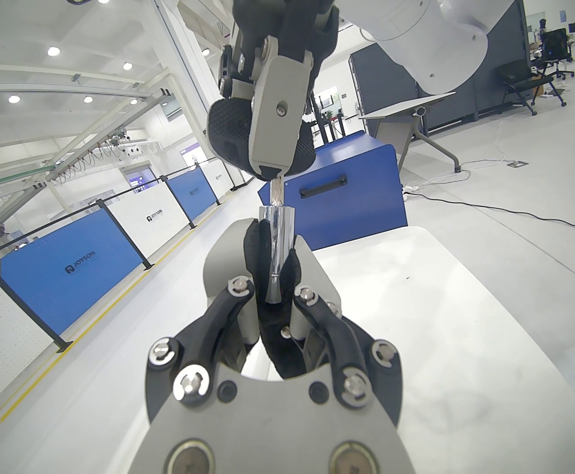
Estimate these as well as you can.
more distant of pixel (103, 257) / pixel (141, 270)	Pixel (141, 270)
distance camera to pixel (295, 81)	0.09 metres
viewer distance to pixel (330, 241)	0.71 metres
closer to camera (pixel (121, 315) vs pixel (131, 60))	Pixel (121, 315)
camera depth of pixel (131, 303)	2.44 metres
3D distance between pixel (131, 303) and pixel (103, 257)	0.90 metres
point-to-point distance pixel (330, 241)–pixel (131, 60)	6.44 metres
